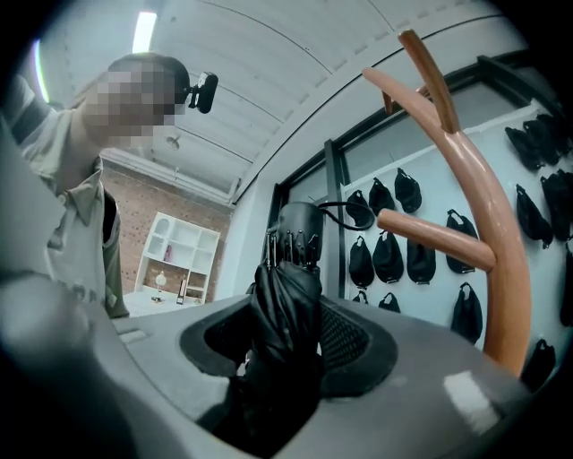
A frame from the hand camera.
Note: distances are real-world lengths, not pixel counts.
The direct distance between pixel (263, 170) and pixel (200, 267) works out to 1.622 metres.
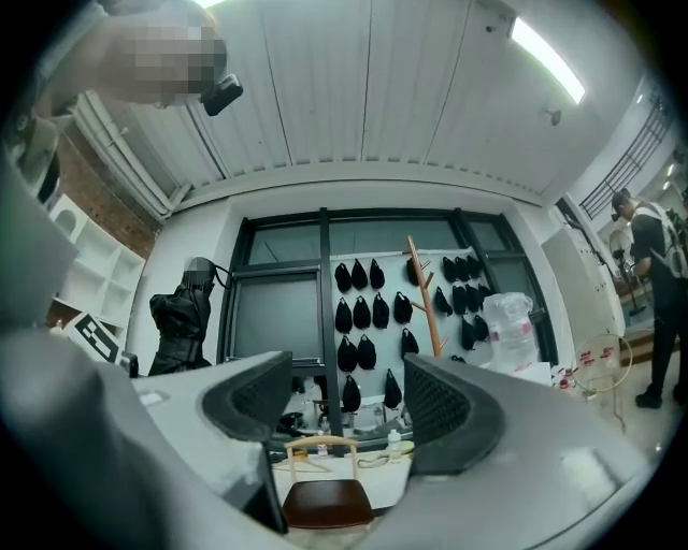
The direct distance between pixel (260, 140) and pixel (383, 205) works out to 1.407 metres.
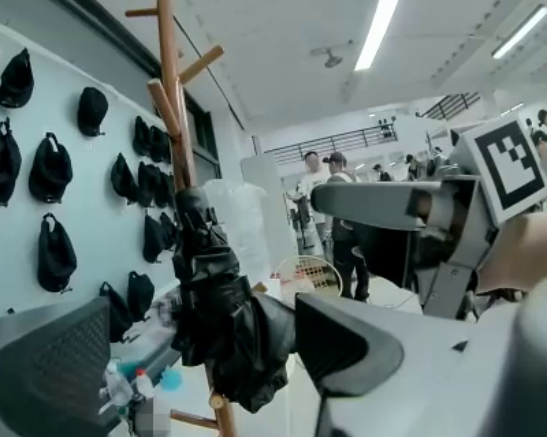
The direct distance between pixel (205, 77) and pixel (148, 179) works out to 1.395 metres.
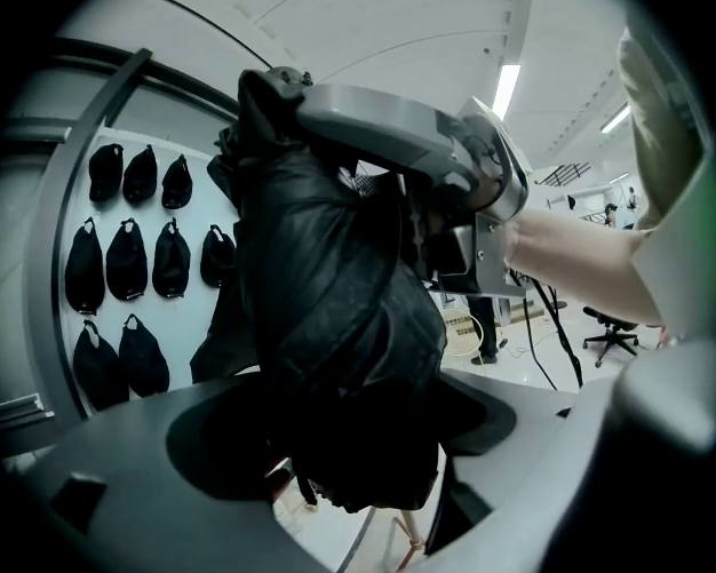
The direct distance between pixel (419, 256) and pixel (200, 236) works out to 0.811 metres.
